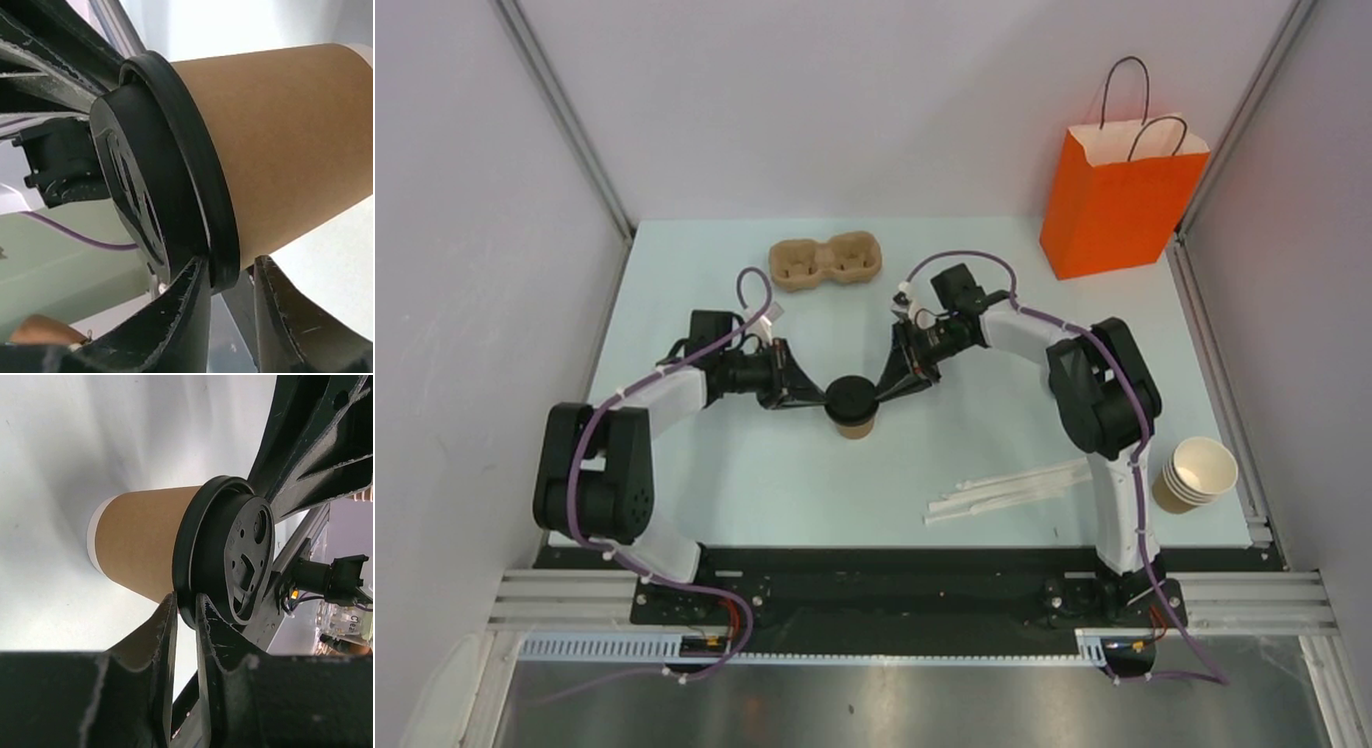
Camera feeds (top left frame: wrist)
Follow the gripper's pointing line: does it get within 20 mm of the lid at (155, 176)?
No.
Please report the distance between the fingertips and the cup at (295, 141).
Approx. 44 mm.
